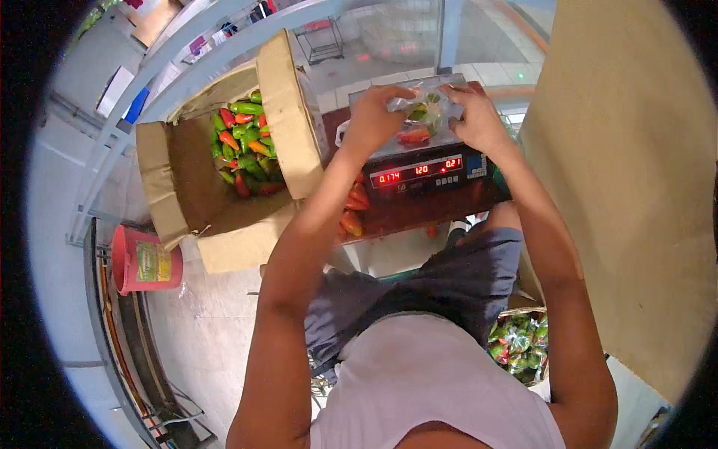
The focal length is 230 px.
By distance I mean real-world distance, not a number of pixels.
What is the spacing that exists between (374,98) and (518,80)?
52.92 inches

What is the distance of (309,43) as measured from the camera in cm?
294.8

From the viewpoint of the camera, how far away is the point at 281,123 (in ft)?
1.087

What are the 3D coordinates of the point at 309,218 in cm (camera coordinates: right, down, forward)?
(-8.9, 0.7, 27.6)

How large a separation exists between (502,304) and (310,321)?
0.450 metres

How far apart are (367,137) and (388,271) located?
779 millimetres

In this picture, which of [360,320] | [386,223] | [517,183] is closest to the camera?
[517,183]

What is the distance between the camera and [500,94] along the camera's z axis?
1.047m

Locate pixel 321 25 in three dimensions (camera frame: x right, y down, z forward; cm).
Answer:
(-94.4, -297.7, 268.4)

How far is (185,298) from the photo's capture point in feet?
3.865

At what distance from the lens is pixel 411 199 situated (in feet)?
2.003

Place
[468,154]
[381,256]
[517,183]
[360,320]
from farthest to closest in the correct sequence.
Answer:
1. [381,256]
2. [468,154]
3. [360,320]
4. [517,183]

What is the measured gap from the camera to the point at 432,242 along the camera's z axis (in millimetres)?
983

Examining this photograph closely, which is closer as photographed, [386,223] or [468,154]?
[468,154]

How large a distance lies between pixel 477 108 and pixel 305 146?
0.897 feet

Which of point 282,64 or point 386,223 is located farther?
point 386,223

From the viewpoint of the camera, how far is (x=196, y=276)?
1182mm

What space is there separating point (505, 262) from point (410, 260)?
56.7cm

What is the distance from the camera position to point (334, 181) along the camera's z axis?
284mm

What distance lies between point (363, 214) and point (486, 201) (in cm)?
36.0

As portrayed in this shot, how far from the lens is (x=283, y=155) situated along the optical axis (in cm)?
35.5

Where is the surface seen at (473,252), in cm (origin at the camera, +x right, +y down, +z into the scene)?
(22.1, 9.6, 51.7)
